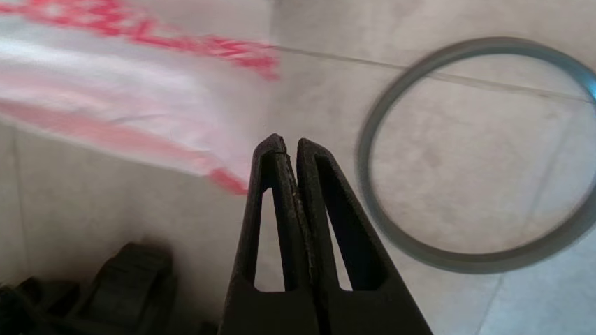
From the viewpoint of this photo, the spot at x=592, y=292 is 0.530 meters away.
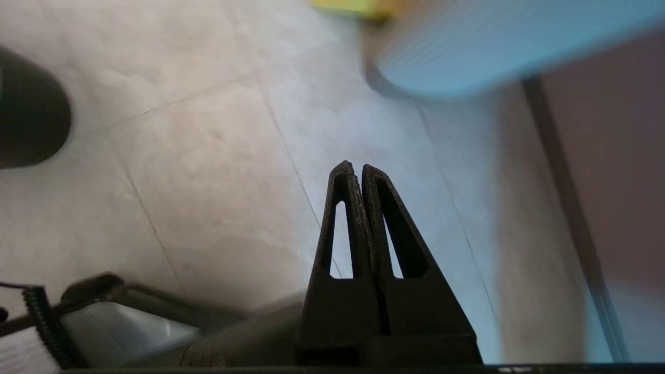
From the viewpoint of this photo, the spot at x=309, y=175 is 0.701 meters away.
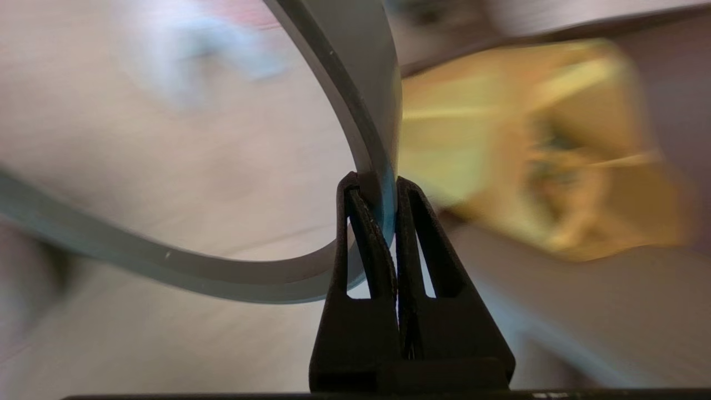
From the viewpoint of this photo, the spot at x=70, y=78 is 0.475 meters away.
